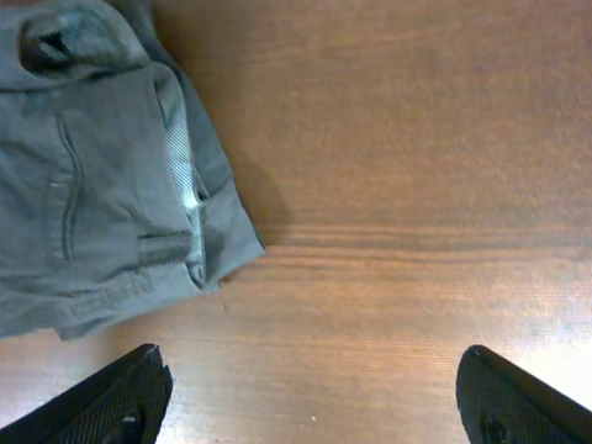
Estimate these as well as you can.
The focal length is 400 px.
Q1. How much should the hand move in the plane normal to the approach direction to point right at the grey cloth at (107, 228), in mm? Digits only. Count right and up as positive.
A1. -177, -78

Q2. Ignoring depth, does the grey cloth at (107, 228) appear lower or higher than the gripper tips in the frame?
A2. higher

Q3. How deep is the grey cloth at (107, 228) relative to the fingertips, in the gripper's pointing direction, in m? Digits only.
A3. 0.237

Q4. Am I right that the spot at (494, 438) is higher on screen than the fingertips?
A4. no

